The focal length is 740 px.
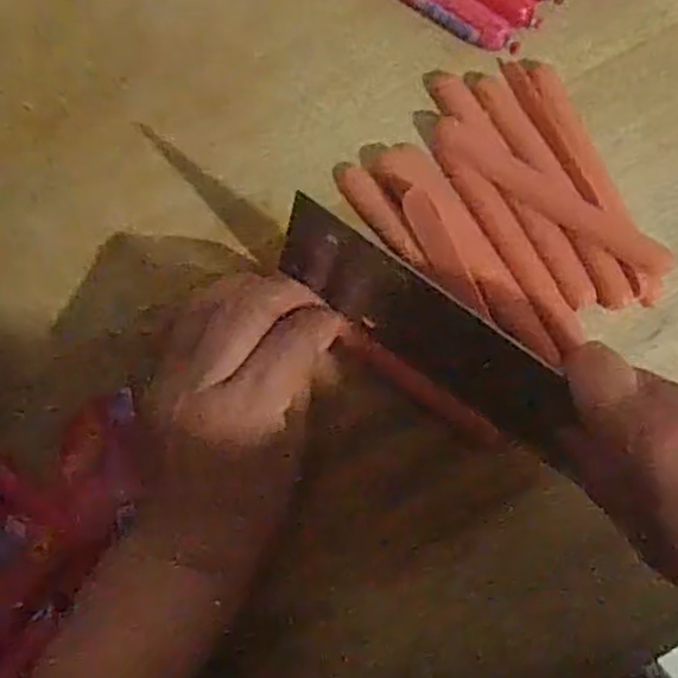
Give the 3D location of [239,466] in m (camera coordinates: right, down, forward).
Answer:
(-0.046, 0.059, 0.348)

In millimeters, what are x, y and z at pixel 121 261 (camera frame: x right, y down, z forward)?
(-102, -36, 362)

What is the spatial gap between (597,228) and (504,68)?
3.53 inches

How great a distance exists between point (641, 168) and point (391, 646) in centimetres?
26.1

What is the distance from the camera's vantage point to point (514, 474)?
0.340 metres

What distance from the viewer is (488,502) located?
1.118ft

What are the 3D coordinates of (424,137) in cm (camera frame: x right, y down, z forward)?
(4.2, -9.7, 36.3)

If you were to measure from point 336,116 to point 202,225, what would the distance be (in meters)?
0.083

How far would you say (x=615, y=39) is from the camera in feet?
1.183

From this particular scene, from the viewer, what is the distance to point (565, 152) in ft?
1.176

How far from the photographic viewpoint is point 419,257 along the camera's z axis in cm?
35.1

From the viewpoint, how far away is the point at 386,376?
0.352 metres

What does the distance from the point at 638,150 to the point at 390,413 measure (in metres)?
0.181

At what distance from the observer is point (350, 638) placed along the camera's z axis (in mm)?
330

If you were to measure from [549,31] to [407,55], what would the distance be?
69mm

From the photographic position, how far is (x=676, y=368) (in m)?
0.365

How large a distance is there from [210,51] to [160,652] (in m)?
0.275

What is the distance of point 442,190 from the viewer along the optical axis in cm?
36.1
